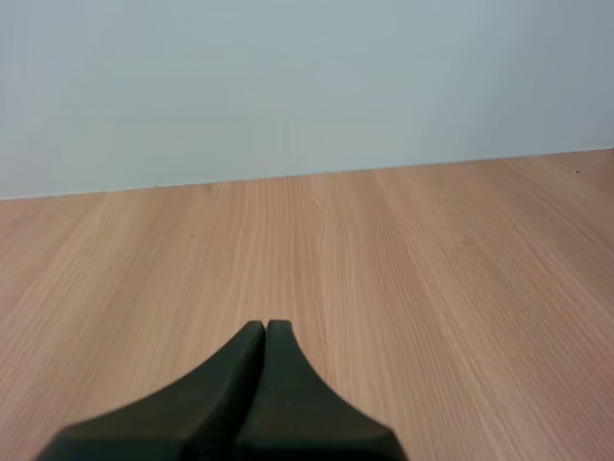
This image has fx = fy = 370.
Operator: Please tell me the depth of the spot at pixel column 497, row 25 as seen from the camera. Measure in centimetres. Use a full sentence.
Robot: The spot at pixel column 497, row 25 has a depth from the camera of 39.1 cm.
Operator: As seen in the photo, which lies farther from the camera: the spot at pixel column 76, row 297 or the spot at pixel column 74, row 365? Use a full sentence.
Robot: Comparing the spot at pixel column 76, row 297 with the spot at pixel column 74, row 365, the object at greater depth is the spot at pixel column 76, row 297.
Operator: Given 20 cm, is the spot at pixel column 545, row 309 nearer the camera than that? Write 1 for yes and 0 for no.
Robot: 0
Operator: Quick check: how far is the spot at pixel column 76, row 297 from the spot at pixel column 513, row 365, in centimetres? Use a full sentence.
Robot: Measured point to point, the spot at pixel column 76, row 297 and the spot at pixel column 513, row 365 are 34.8 cm apart.
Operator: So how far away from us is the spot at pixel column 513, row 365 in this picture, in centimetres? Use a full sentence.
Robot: The spot at pixel column 513, row 365 appears at a camera distance of 24.2 cm.
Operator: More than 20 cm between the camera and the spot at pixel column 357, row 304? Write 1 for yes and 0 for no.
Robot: 1
